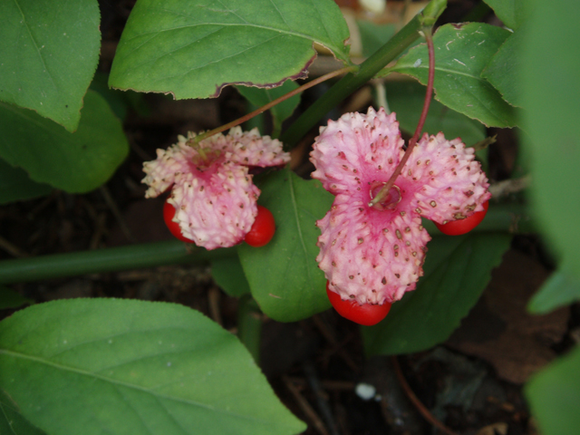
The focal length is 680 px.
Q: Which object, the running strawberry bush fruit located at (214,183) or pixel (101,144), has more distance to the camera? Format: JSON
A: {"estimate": "pixel (101,144)"}
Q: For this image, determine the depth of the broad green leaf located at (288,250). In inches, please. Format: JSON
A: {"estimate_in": 3.0}
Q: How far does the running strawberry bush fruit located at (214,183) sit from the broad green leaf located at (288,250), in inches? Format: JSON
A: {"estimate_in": 0.5}
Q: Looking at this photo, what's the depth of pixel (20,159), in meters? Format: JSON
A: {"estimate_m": 0.089}
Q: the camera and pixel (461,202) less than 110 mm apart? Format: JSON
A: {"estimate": true}
